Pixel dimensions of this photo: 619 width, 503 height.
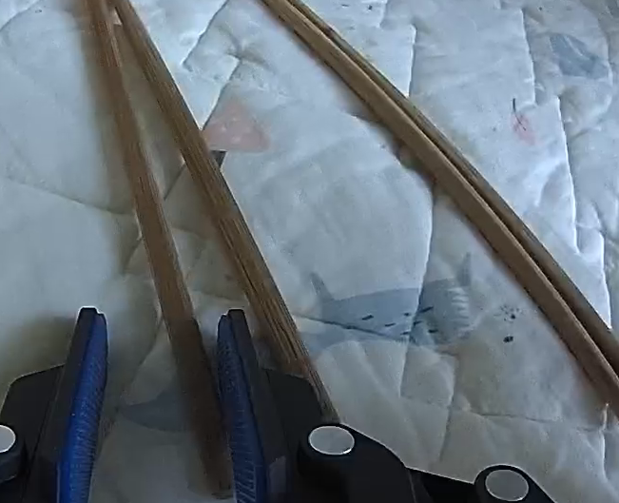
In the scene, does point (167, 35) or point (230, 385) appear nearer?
point (230, 385)

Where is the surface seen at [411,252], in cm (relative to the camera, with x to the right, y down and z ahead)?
(3.0, 0.1, 16.9)

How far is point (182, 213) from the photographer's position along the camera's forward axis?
0.149 metres

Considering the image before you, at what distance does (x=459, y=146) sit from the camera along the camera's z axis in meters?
0.205

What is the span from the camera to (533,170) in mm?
213

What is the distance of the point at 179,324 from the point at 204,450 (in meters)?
0.030

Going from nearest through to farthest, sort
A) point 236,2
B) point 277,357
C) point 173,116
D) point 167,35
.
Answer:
point 277,357, point 173,116, point 167,35, point 236,2

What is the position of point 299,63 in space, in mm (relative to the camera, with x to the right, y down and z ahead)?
(-2, -67, 203)

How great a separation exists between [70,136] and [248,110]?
5.7cm

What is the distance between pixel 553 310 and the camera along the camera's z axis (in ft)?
0.561

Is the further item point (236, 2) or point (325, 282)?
point (236, 2)

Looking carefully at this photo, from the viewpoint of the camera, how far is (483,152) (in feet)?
0.683

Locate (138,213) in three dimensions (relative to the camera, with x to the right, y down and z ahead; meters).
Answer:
(-0.043, -0.009, 0.144)

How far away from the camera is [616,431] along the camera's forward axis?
15.9cm

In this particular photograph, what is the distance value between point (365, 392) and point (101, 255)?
7.2 centimetres

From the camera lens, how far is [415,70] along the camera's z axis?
8.89 inches

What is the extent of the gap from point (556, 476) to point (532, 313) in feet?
0.164

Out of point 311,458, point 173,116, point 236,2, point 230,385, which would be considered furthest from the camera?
point 236,2

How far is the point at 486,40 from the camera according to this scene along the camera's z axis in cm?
26.2

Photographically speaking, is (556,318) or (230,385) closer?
(230,385)

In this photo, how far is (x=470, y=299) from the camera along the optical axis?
0.547ft

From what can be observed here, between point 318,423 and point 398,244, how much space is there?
84 millimetres

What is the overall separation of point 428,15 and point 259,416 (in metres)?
0.224
